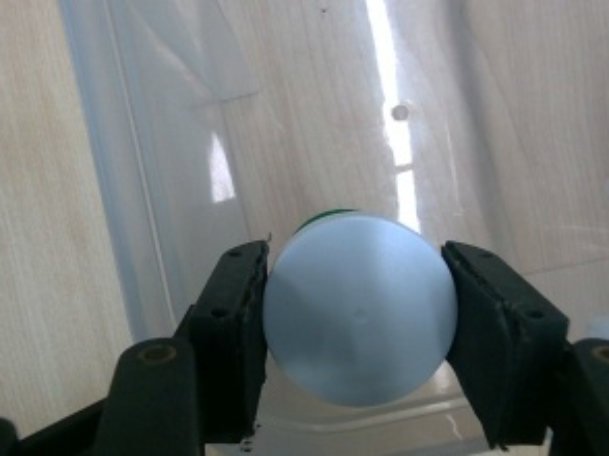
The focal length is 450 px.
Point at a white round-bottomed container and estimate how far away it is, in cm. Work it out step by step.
Position in the image: (357, 322)
Endpoints: (265, 287), (454, 335)
Size in pixels = √((454 - 265)² + (335 - 287)²) = 195 px
Actual size ≈ 3.9 cm
Depth = focal length × actual size / size in pixels = 450 × 3.9 / 195 = 9.0 cm
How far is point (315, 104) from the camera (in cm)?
17.4
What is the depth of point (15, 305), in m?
0.183
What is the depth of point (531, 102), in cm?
17.3
